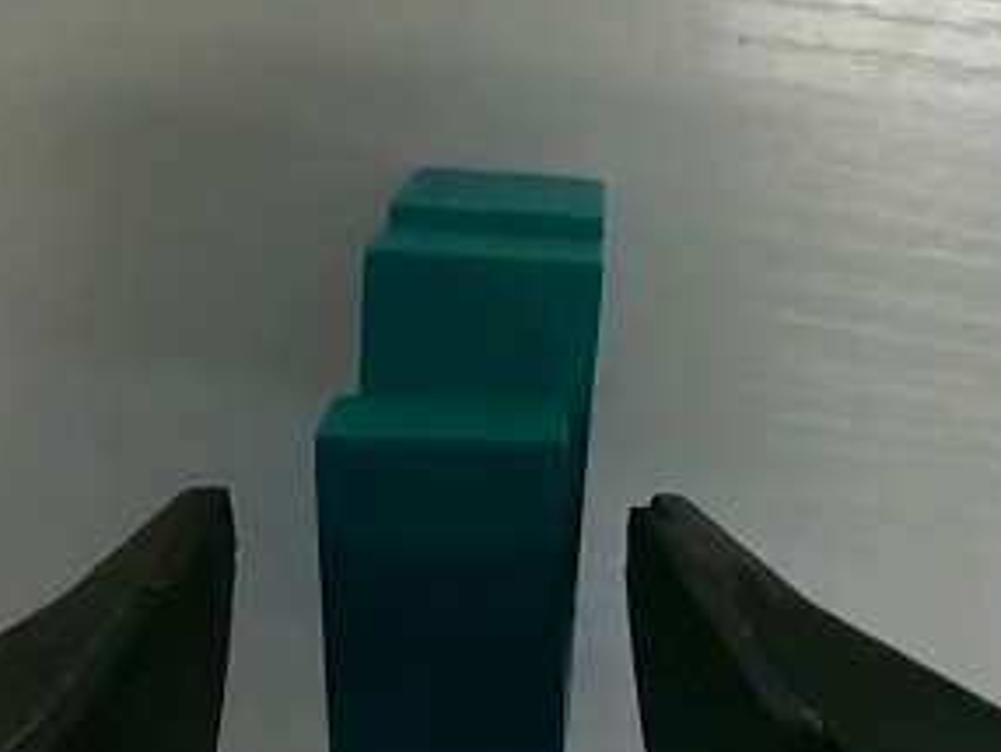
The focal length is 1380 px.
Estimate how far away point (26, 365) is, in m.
0.192
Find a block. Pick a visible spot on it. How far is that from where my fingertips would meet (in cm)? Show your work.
Where the fingertips would meet: pixel (429, 518), depth ≈ 14.9 cm
Block: pixel (442, 494), depth ≈ 13.7 cm
Ahead = object depth - fingertip depth = 13.7 - 14.9 = -1.2 cm
Right of the fingertips ≈ 0.1 cm
Down from the fingertips ≈ -0.4 cm
Straight-line distance = √(ahead² + right² + down²) = √((-1.2)² + 0.1² + (-0.4)²) = 1.3 cm
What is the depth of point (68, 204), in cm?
18.5
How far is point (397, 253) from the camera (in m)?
0.145
